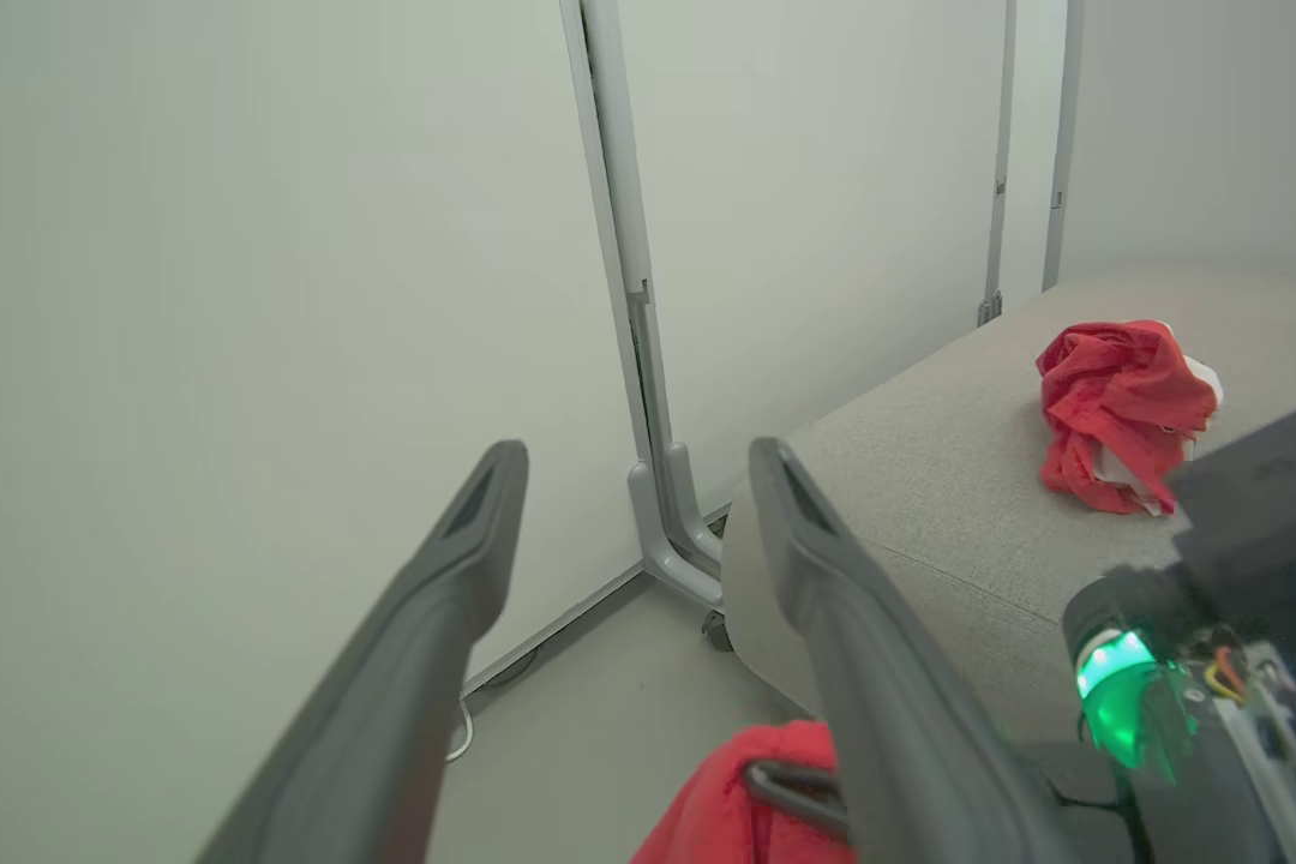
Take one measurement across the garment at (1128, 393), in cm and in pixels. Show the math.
True size ≈ 14.2 cm
Edge pixels: (1126, 323), (1134, 512)
Size in the image = √((1134 − 1126)² + (512 − 323)²) = 189 px
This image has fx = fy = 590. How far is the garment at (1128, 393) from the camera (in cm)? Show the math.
Distance = focal length × true size / size in the image = 590 × 14.2 / 189 = 44.3 cm
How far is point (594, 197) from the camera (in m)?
0.72
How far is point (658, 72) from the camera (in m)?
0.73
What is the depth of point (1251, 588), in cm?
7.9
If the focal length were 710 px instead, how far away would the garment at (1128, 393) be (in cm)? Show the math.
Distance = focal length × true size / size in the image = 710 × 14.2 / 189 = 53.3 cm
